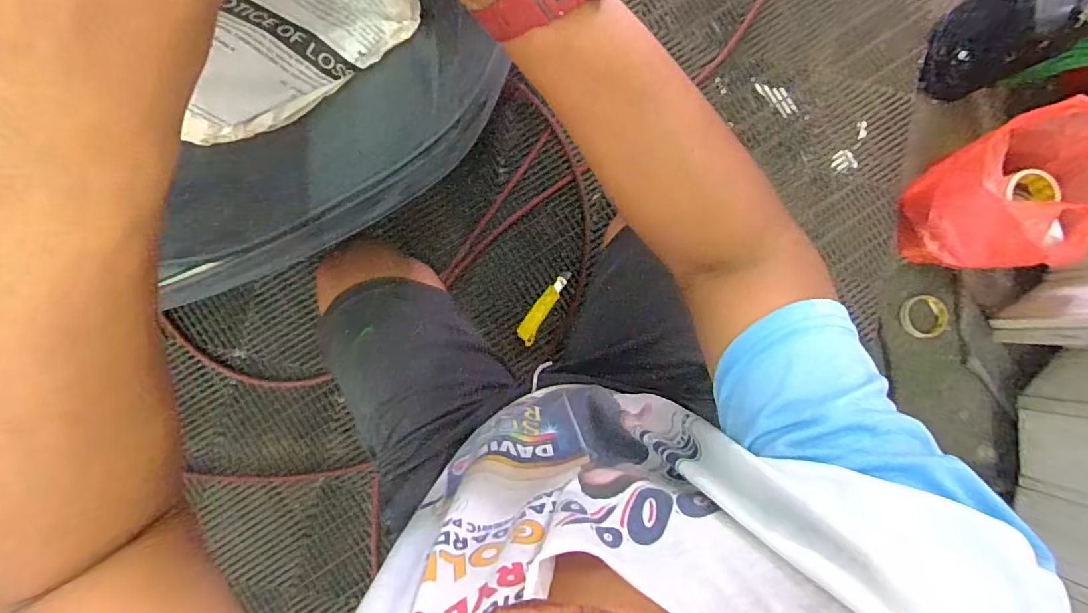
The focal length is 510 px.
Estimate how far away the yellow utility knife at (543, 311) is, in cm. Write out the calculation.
Edge pixels: (566, 271), (524, 345)
True span across the view ≈ 16.7 cm
Span in pixels = √((566 - 524)² + (345 - 271)²) = 85 px
Depth = focal length × true span / span in pixels = 510 × 16.7 / 85 = 100.2 cm
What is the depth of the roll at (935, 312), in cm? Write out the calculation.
Edge pixels: (898, 317), (950, 317)
True span across the view ≈ 10.9 cm
Span in pixels = 950 - 898 = 52 px
Depth = focal length × true span / span in pixels = 510 × 10.9 / 52 = 106.9 cm
